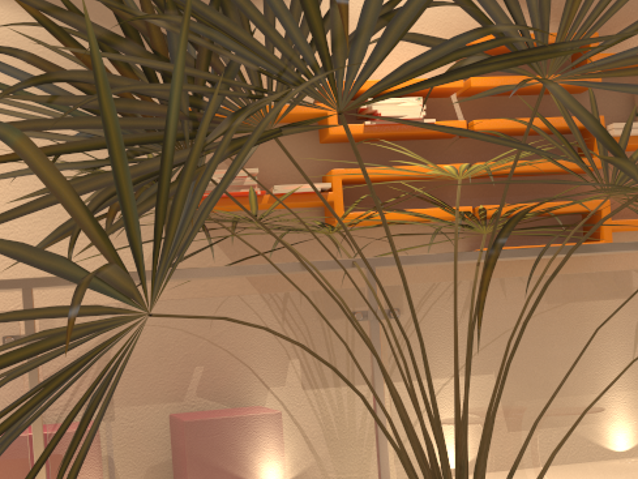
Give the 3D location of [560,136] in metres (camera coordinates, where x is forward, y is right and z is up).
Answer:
(3.49, 0.73, 0.31)

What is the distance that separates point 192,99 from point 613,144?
980 millimetres

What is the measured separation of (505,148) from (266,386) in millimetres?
2128

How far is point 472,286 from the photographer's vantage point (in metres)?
3.27

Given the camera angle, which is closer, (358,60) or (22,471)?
(358,60)

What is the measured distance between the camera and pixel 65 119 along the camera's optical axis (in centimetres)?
235

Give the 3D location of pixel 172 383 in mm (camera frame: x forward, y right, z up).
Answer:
(3341, -422, -415)

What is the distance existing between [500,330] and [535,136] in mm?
1795

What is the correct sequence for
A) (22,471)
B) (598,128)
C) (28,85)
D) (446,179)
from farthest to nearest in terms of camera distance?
(446,179)
(22,471)
(28,85)
(598,128)

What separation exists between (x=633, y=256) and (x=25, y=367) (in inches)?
156

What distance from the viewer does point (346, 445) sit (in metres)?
3.42

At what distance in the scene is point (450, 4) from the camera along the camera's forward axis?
227 centimetres

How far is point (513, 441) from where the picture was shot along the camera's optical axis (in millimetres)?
3508

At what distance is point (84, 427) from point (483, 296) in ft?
2.55

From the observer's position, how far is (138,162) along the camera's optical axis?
2.56 metres

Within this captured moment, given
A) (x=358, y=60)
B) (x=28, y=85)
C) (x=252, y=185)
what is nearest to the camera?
(x=358, y=60)

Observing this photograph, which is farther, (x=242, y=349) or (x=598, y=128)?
(x=242, y=349)

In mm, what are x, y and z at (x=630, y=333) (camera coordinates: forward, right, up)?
(3605, 984, -295)

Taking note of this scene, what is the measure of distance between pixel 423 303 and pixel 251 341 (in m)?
0.54

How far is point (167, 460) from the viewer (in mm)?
3319

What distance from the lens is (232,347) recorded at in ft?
11.1

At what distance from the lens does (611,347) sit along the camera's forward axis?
359 cm
